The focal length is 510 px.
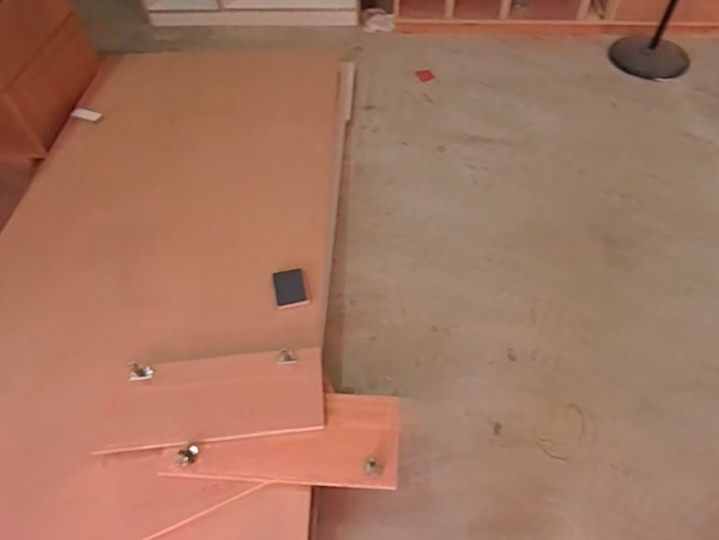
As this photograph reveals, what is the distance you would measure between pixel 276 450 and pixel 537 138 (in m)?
1.800

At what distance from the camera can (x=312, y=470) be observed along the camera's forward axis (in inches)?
51.66

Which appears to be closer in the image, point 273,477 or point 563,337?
point 273,477

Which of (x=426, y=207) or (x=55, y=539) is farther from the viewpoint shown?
(x=426, y=207)

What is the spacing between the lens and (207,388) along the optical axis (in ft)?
4.732

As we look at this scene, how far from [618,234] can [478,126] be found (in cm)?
82.1

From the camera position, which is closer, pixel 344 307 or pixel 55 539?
pixel 55 539

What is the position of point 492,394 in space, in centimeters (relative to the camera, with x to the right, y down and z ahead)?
(41.0, 38.4, 156.5)

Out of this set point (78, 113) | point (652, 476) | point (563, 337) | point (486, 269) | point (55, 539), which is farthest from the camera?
point (78, 113)

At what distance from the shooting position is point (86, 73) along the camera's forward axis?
7.972 feet

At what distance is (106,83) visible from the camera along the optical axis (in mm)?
2508

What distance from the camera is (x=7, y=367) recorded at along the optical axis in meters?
1.523

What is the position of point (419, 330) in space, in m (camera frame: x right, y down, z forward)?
(0.200, 0.202, 1.706)

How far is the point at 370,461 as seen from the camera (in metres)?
1.306

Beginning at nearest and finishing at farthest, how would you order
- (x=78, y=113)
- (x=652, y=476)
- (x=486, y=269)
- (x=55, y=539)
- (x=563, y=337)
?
(x=55, y=539)
(x=652, y=476)
(x=563, y=337)
(x=486, y=269)
(x=78, y=113)

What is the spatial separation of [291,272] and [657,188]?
156.2 cm

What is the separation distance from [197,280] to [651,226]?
1719 millimetres

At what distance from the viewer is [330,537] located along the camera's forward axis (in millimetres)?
1323

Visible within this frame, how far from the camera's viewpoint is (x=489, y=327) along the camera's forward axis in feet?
5.614

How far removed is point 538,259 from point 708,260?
2.009 feet

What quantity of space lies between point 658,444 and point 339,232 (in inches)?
49.19

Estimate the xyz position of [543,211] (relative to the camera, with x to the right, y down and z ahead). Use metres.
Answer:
(0.756, -0.241, 2.078)

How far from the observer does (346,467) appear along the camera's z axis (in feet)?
4.285
